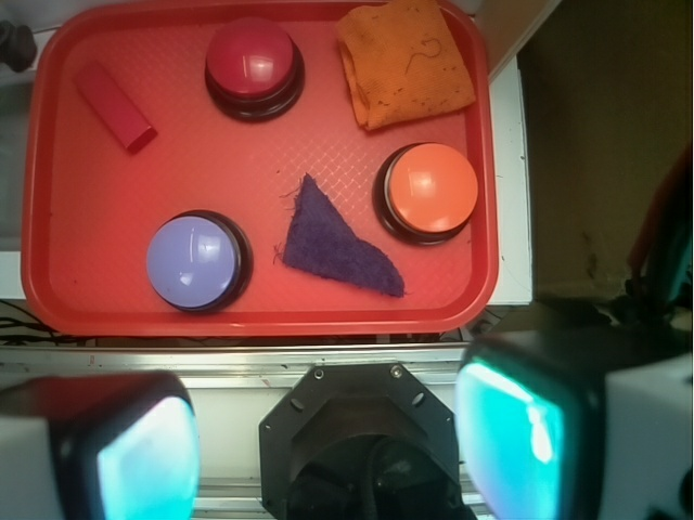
What's the depth to the red button at (255, 65)?
27.3 cm
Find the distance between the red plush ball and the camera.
not in this picture
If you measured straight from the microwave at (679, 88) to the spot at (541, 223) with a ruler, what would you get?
not in the image
Compute the depth of the block in camera coordinates.
29.4 cm
